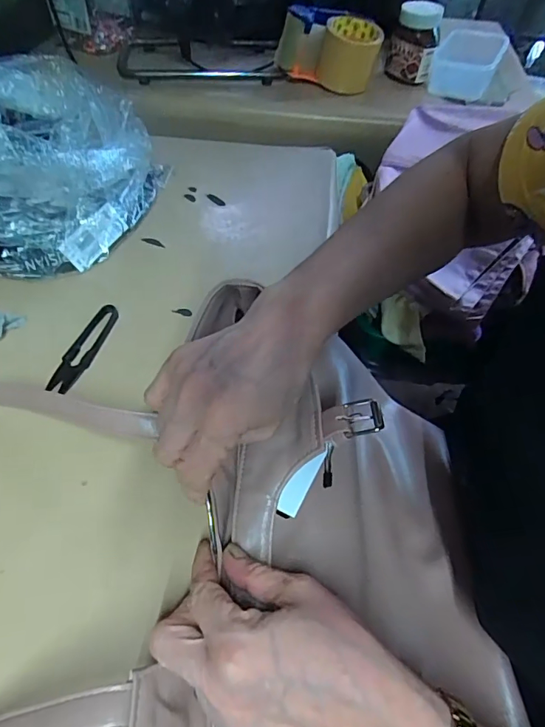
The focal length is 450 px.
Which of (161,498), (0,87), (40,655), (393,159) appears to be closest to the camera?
(40,655)

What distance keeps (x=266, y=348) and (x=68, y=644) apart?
0.21 m

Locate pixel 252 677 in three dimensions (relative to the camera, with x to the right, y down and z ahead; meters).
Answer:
(-0.010, 0.142, 0.203)

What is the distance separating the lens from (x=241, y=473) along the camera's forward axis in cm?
31.0

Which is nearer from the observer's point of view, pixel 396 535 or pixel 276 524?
pixel 276 524

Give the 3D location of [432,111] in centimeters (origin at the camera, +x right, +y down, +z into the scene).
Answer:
(22.0, -34.8, 64.5)

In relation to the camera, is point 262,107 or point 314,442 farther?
point 262,107

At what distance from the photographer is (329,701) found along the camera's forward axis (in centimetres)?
20.4

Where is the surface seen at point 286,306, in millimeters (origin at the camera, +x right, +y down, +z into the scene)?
(8, -35, 288)

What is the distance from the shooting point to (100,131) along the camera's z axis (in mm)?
472

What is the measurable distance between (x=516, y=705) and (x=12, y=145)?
51.8cm

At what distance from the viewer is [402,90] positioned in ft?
2.56

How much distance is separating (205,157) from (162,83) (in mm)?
270

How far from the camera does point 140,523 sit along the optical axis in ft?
1.00

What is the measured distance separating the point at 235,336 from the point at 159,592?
166mm

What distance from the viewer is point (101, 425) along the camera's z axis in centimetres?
31.2

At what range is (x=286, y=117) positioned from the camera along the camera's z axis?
73.6cm

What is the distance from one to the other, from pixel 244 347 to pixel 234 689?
0.564ft

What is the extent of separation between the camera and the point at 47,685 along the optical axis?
246 millimetres

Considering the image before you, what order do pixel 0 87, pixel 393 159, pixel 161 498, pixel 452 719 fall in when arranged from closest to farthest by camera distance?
pixel 452 719, pixel 161 498, pixel 0 87, pixel 393 159

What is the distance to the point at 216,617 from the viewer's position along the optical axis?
22.4cm

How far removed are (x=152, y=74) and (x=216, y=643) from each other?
2.704 ft

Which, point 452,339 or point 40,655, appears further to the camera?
point 452,339
